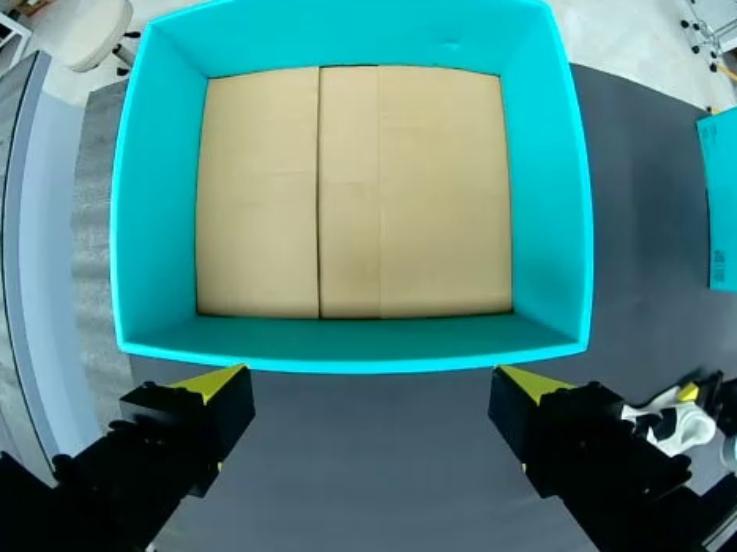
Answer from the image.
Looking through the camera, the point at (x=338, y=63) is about 32 cm away.
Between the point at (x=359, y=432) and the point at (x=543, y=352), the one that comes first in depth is the point at (x=543, y=352).
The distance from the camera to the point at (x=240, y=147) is 33 cm.
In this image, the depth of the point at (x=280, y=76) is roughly 32 cm.
